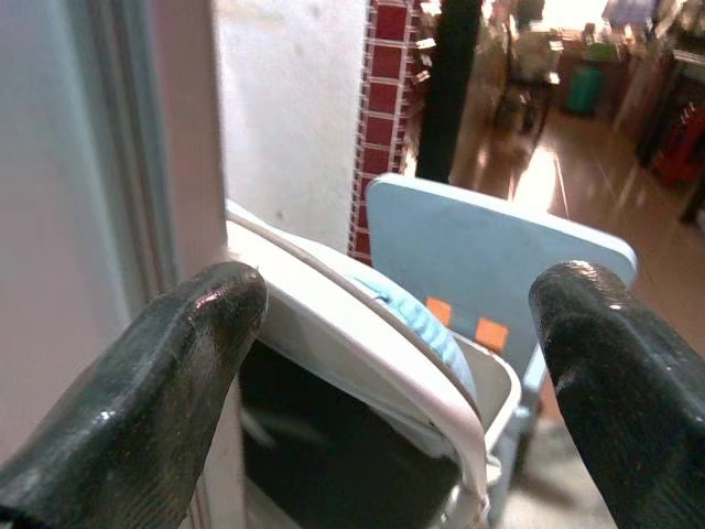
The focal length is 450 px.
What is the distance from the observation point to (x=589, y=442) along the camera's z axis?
77mm

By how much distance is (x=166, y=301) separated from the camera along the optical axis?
3.02 inches

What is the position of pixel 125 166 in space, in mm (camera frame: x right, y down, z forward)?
(-73, -30, 141)

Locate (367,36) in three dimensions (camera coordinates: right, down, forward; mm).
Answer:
(23, -337, 659)

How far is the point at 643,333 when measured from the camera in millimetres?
68

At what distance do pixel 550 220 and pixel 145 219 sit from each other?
53.5 centimetres

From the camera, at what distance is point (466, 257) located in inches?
25.41

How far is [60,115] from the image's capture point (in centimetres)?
13.0

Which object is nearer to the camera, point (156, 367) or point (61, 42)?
point (156, 367)

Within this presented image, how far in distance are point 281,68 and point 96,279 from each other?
0.669 meters

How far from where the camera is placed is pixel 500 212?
588 millimetres

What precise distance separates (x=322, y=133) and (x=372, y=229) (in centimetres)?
19.7

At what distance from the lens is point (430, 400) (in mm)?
243

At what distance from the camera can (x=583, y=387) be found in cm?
7.9

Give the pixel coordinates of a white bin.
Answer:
[485,397]

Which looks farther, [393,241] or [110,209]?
[393,241]

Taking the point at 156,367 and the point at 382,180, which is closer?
the point at 156,367

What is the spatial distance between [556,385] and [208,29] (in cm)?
14.0
